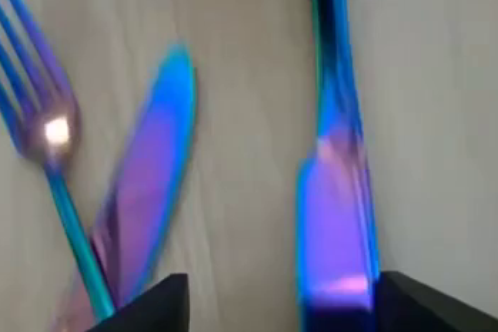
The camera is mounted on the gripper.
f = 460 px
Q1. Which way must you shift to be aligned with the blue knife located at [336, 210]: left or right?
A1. right

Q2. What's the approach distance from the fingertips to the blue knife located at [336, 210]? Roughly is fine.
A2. 2 cm

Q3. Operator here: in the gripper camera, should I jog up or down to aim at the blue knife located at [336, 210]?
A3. up

